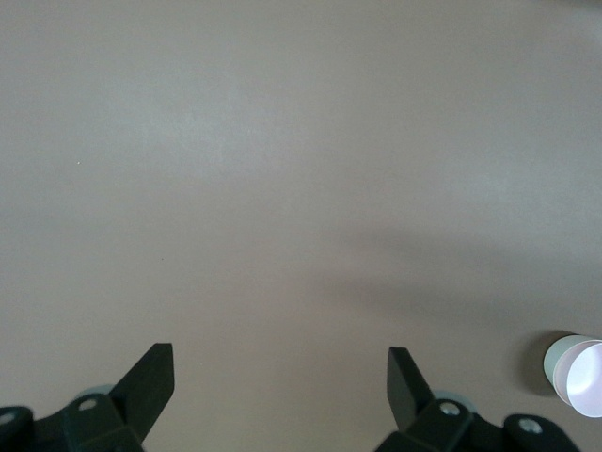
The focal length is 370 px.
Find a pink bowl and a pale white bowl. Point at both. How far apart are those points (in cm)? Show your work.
Pink bowl: pixel (585, 379), depth: about 55.7 cm
Pale white bowl: pixel (558, 359), depth: about 57.4 cm
Offset in the image plane: about 3.8 cm
Depth offset = 57.4 - 55.7 = 1.7 cm
Straight-line distance = sqrt(offset in the image plane^2 + depth offset^2) = sqrt(3.8^2 + 1.7^2) = 4.2 cm
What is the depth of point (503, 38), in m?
0.547
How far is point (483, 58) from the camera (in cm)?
55.2
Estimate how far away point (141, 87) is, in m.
0.570
